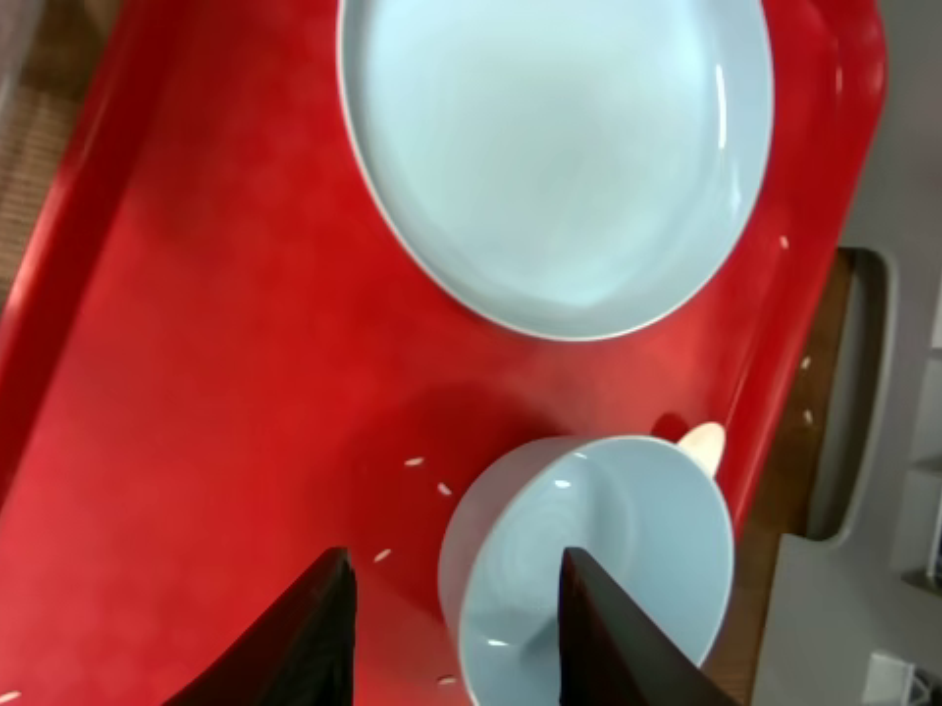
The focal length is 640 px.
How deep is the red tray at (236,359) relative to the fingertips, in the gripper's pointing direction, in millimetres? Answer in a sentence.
Depth-wise, along the approach, the red tray at (236,359) lies in front of the fingers by 115 millimetres.
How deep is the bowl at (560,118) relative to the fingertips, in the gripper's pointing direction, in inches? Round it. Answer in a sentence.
Projected onto the approach axis, the distance from the fingertips to the bowl at (560,118) comes to 8 inches.
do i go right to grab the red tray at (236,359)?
no
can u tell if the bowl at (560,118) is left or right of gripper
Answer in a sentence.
For alignment with the bowl at (560,118), the direction of travel is right.
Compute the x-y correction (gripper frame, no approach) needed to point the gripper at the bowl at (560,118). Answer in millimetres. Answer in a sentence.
It's 38 millimetres to the right and 46 millimetres up in the gripper's frame.
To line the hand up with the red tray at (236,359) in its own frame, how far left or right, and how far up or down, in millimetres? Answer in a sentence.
The gripper should go 73 millimetres to the left and 21 millimetres down.
